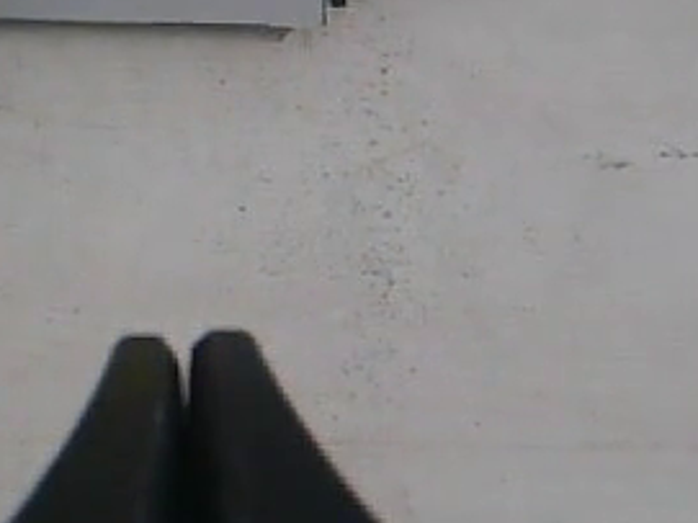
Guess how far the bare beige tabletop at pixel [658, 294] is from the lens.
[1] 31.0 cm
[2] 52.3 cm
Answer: 1
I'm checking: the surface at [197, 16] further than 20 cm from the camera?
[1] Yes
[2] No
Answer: 1
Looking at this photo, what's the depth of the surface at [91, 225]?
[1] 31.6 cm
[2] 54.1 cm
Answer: 1
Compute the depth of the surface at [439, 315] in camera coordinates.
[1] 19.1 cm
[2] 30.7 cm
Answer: 2
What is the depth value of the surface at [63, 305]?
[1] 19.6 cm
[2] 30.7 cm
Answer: 2
